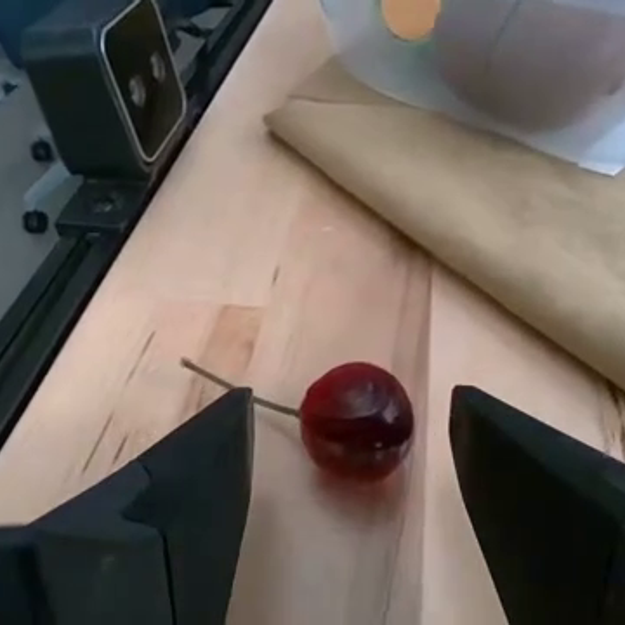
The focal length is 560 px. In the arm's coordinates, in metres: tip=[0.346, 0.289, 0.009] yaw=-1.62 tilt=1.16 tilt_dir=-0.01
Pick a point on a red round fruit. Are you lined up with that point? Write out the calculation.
Red round fruit: pixel (355, 408)
Spot straight below the gripper: (361, 409)
Error right in the image ≈ -0.001 m
Error up in the image ≈ 0.000 m
Image right, in the arm's axes = (cos(yaw), sin(yaw)) = (cos(-1.62), sin(-1.62)) = (-0.049, -0.999)
Image up, in the arm's axes = (-sin(yaw), cos(yaw)) = (0.999, -0.049)
Move = error right × image right + error up × image up = -0.001 × (-0.049, -0.999) + 0.000 × (0.999, -0.049) = (0.000, 0.001) m
New position = tip + move = (0.346, 0.289) + (0.000, 0.001) = (0.346, 0.290) m
Length of the move = √(0.000² + 0.001²) = 0.001 m
Lined up (within 0.02 m)? 0.001 < 0.02, so yes
